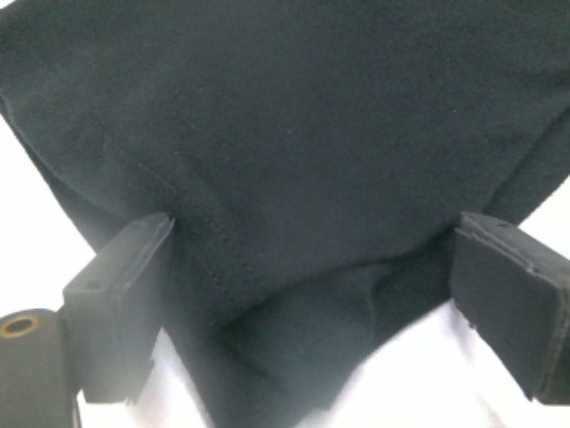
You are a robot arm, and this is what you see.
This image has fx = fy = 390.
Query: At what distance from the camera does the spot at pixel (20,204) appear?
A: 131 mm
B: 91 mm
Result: A
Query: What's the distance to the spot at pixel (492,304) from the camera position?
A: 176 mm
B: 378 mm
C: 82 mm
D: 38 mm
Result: C
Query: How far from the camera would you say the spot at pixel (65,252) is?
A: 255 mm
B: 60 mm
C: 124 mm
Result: C
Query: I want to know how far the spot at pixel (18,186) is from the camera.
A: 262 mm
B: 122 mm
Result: B
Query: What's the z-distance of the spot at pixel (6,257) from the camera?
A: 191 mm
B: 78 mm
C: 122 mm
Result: C
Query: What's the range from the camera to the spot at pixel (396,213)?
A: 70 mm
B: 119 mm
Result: B
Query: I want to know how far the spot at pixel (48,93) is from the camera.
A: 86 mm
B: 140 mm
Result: B
